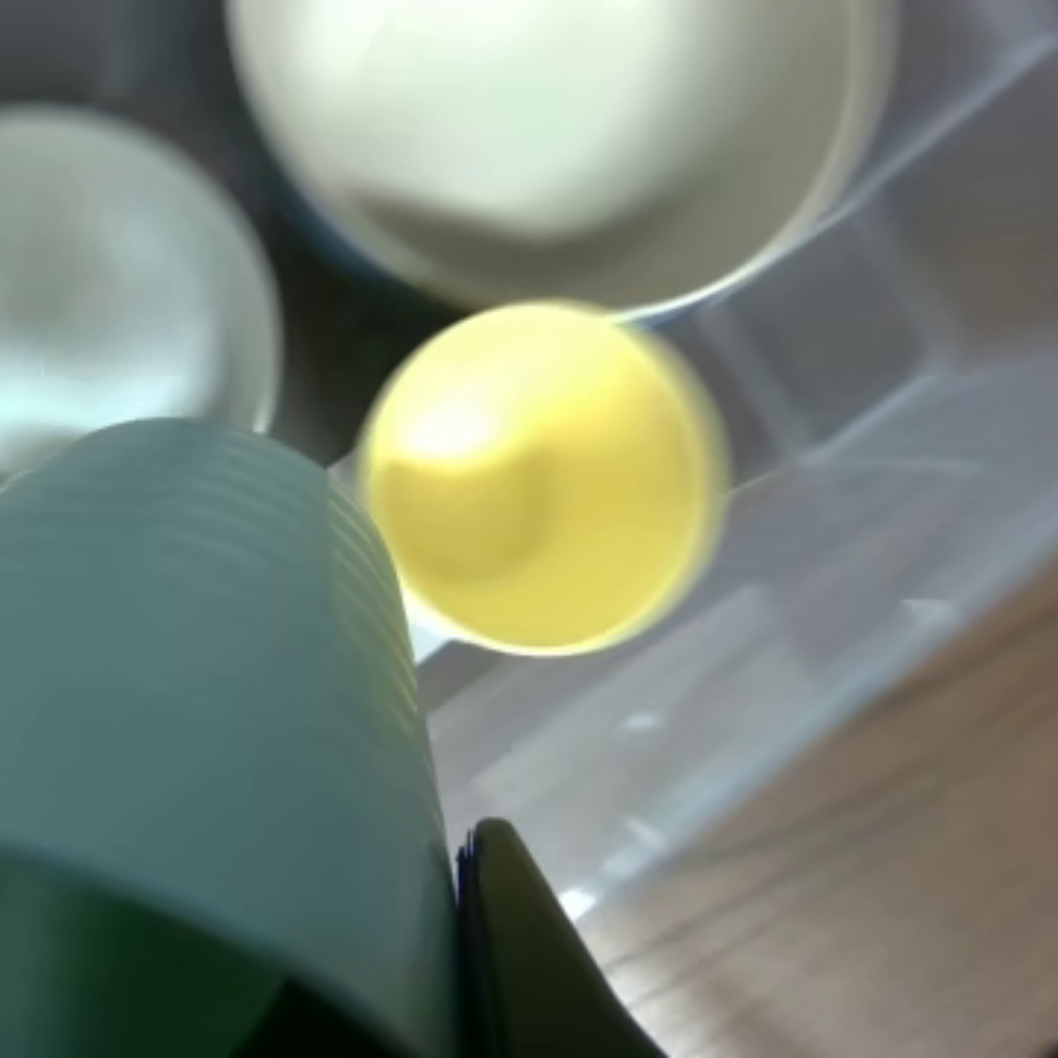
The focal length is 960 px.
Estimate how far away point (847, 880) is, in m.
0.345
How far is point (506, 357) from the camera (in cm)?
21.4
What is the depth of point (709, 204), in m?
0.273
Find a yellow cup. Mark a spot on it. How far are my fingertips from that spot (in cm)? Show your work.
Where the fingertips would meet: pixel (414, 868), depth ~ 9.5 cm
Yellow cup: pixel (545, 468), depth ~ 27.5 cm
Ahead = object depth - fingertip depth = 27.5 - 9.5 = 18.0 cm
Right of the fingertips ~ 3.6 cm
Down from the fingertips ~ -5.2 cm
Straight-line distance = sqrt(ahead**2 + right**2 + down**2) = sqrt(18.0**2 + 3.6**2 + (-5.2)**2) = 19.1 cm
